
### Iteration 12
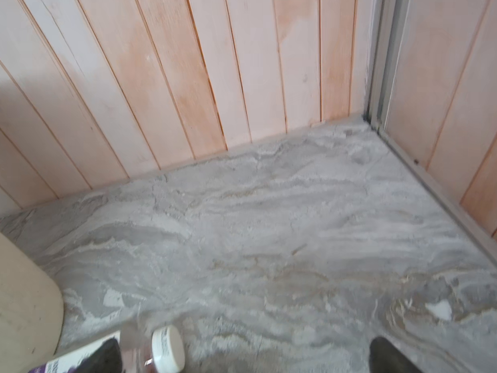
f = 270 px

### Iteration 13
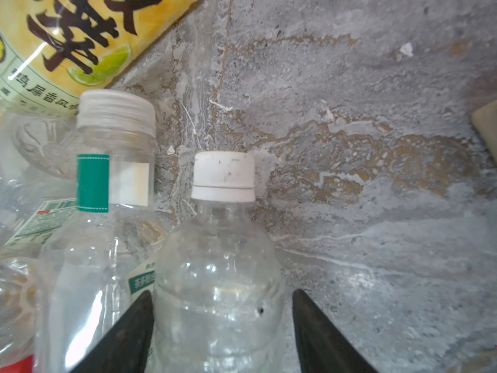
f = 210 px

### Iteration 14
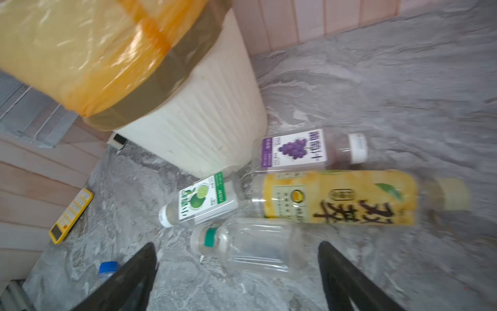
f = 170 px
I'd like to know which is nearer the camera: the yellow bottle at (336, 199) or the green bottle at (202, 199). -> yellow bottle
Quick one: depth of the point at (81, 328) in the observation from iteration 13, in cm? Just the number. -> 8.7
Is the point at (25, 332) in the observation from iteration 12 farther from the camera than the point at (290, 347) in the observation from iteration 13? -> Yes.
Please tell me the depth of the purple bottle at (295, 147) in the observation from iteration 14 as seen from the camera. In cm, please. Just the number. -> 26.3
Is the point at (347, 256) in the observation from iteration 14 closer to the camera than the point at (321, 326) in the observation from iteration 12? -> Yes.
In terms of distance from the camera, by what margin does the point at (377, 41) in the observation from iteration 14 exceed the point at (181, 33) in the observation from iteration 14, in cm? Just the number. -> 18.5
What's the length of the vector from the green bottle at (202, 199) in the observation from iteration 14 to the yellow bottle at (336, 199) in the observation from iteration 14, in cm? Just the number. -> 20.1
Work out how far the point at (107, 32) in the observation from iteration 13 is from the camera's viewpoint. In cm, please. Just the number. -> 10.2
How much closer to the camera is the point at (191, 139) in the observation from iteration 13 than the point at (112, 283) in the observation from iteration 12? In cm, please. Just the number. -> 20.4
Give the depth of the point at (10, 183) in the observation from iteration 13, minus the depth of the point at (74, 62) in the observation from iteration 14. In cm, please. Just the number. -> -3.9
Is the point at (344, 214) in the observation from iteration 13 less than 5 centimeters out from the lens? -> No.
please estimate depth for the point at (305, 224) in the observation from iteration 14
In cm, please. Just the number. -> 24.6
